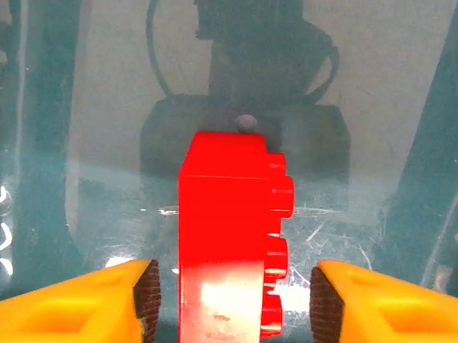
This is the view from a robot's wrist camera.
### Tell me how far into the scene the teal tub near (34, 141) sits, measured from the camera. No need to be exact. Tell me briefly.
Roughly 111 mm.

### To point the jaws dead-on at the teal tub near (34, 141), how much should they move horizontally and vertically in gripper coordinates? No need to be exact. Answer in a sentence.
Aligning the claw with the teal tub near (34, 141) in the gripper frame takes 57 mm to the left and 21 mm up.

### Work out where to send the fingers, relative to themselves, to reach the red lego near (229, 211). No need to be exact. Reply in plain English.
1 mm to the left, 22 mm up and 4 mm back, gripper frame.

